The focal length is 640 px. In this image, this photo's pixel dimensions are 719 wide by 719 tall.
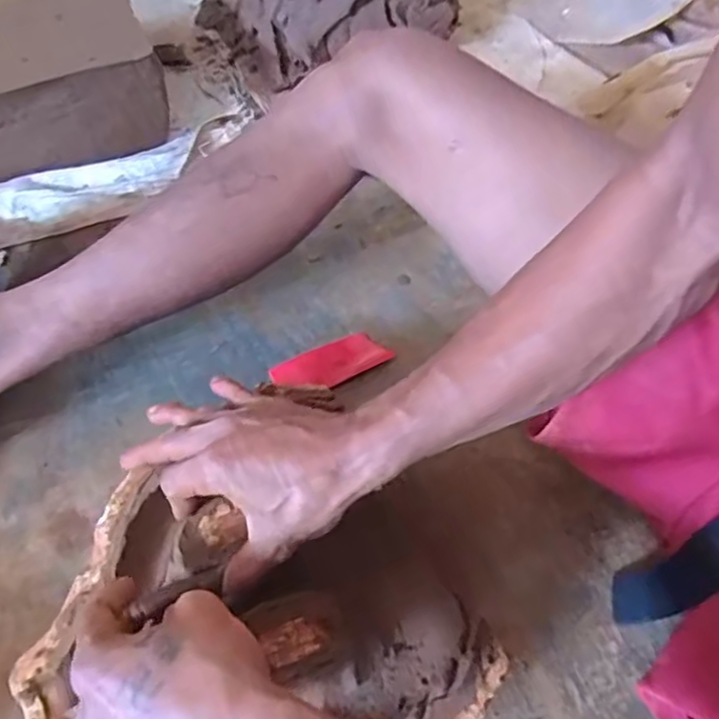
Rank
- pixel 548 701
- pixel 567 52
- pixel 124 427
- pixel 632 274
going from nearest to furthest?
pixel 632 274, pixel 548 701, pixel 124 427, pixel 567 52

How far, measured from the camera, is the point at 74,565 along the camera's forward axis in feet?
1.54

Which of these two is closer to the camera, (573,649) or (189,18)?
(573,649)

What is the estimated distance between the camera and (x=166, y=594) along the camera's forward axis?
0.40 meters

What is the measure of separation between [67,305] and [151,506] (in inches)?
6.68

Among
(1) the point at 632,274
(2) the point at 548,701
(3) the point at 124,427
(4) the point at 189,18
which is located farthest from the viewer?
(4) the point at 189,18

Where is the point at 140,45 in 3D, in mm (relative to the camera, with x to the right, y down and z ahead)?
(-348, -496, 992)

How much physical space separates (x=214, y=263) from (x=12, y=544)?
0.881 feet

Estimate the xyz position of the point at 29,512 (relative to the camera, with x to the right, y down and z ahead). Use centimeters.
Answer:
(-26.6, 12.3, 49.7)

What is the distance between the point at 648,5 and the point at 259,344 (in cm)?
75.9

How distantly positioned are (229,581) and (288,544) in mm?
53

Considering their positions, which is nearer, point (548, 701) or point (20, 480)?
point (548, 701)

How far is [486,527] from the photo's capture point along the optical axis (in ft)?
1.61

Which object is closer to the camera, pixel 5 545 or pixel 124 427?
pixel 5 545

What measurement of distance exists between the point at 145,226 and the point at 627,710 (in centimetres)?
48.0

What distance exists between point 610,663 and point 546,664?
0.04 metres

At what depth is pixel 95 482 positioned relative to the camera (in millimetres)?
515

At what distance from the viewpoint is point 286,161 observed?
1.649 feet

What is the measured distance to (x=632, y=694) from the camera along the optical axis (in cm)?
43.2

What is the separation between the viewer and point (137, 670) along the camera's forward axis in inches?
11.47

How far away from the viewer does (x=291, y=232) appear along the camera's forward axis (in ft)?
1.70

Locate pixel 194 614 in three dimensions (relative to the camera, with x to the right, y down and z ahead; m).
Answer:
(-0.084, 0.128, 0.316)

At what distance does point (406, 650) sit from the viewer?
0.41 meters
